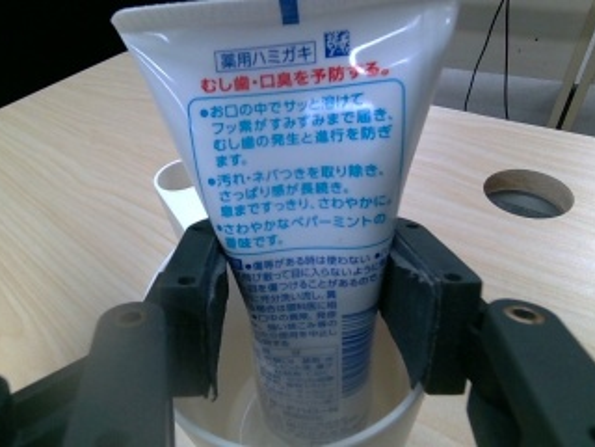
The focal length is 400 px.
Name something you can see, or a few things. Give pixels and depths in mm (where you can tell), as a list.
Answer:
- white toothpaste tube [300, 140]: 72 mm
- white cup [363, 434]

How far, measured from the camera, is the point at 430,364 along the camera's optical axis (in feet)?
0.252

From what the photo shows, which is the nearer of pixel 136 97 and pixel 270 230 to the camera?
pixel 270 230

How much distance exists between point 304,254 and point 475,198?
0.728 feet

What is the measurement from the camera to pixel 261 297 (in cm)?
8.6

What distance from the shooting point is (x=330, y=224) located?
0.256 ft

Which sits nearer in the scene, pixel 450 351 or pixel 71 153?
pixel 450 351

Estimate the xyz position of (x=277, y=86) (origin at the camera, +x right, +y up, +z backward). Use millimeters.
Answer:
(-3, 23, -68)

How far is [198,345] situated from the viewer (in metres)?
0.074

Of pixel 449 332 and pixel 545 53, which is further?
pixel 545 53

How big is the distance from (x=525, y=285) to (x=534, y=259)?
21mm

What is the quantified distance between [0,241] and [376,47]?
1.044 feet

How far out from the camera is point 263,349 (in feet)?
0.306

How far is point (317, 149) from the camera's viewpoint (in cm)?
7.2

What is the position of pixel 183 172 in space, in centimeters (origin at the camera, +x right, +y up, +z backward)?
(-4.3, 1.9, -14.9)

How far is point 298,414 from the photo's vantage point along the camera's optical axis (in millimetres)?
100

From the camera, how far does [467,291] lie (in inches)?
2.88

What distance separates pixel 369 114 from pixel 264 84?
0.018 metres
